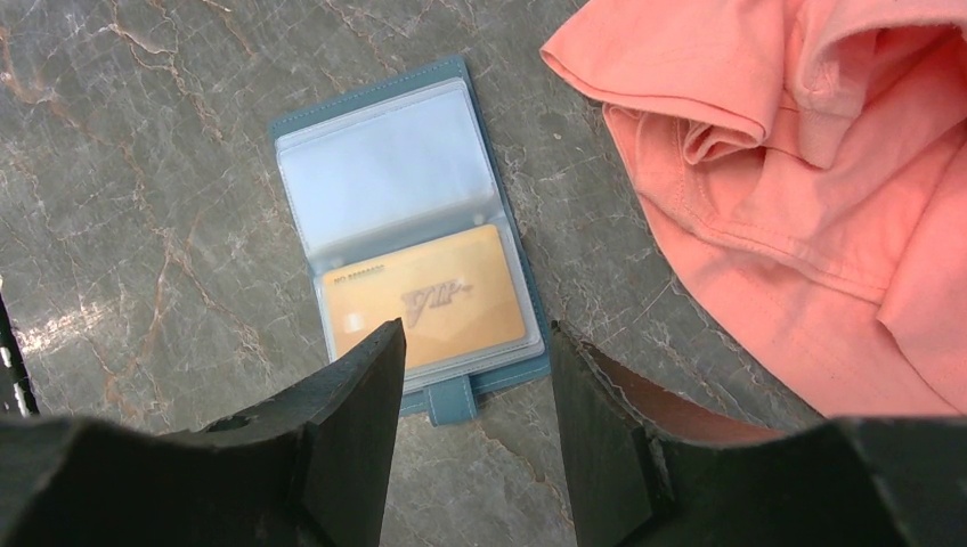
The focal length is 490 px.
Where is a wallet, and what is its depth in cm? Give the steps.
Location: (384, 154)
Edges: (358, 89), (464, 420)
Span in pixels = √((464 - 358)² + (420 - 89)²) = 348 px
Physical span ≈ 16.7 cm
Depth = focal length × physical span / span in pixels = 490 × 16.7 / 348 = 23.5 cm
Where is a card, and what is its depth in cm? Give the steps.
Location: (438, 284)
Edges: (331, 330), (511, 279)
Span in pixels = √((511 - 331)² + (330 - 279)²) = 187 px
Physical span ≈ 8.6 cm
Depth = focal length × physical span / span in pixels = 490 × 8.6 / 187 = 22.5 cm
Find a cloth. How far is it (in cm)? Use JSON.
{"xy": [787, 103], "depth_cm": 19.3}
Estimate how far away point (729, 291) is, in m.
0.221
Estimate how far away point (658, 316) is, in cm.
22.9
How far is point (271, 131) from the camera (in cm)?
24.9
